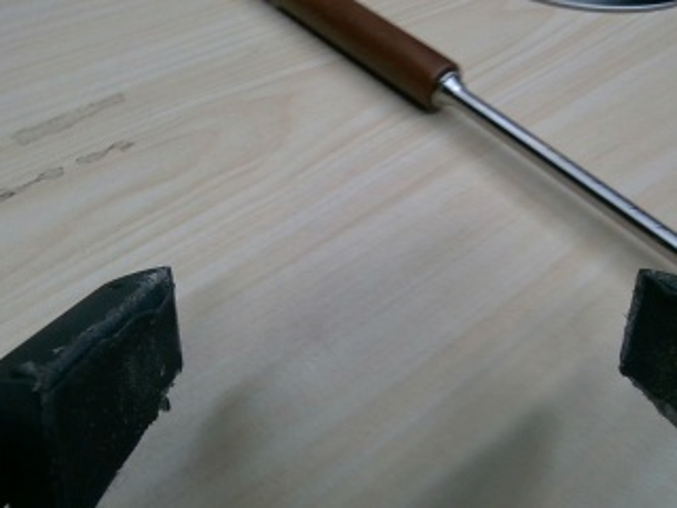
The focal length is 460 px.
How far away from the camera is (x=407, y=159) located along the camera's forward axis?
6.10 inches

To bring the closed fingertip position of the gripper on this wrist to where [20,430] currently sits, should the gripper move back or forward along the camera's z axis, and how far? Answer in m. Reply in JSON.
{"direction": "back", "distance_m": 0.057}

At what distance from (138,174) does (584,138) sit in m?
0.15

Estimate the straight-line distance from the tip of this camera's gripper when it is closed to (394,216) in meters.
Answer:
0.04

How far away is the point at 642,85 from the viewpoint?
175 mm

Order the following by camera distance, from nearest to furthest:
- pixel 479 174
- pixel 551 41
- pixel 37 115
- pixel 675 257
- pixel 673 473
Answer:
pixel 673 473 → pixel 675 257 → pixel 479 174 → pixel 37 115 → pixel 551 41

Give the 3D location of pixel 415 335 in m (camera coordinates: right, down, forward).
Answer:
(0.020, 0.021, 0.120)

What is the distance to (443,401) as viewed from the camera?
0.364ft

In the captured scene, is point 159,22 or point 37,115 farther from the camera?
point 159,22

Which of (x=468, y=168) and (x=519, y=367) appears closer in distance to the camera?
(x=519, y=367)

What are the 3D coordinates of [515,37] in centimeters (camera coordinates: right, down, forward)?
(7.6, -9.4, 19.4)

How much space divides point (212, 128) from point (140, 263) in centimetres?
5.8

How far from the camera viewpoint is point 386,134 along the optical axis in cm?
16.2

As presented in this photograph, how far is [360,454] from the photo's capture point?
10.5 centimetres

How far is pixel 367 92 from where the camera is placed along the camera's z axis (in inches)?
6.87

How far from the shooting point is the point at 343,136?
0.531ft

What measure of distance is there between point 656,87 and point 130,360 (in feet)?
0.67

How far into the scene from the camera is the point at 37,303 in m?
0.13

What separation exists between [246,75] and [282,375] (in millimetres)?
122

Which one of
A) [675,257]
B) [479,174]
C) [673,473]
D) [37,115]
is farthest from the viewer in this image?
[37,115]

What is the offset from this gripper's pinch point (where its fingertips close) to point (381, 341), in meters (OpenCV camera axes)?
(-0.004, 0.015, 0.007)

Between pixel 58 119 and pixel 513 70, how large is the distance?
6.82 inches

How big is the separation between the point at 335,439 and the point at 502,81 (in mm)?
147

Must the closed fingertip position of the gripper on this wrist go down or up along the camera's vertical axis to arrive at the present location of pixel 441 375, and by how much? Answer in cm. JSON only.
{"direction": "down", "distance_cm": 2.3}

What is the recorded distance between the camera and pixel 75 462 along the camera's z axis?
6.0 centimetres

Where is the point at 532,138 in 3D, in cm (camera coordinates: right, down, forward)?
(6.4, -3.8, 14.9)

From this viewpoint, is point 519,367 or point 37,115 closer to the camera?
point 519,367
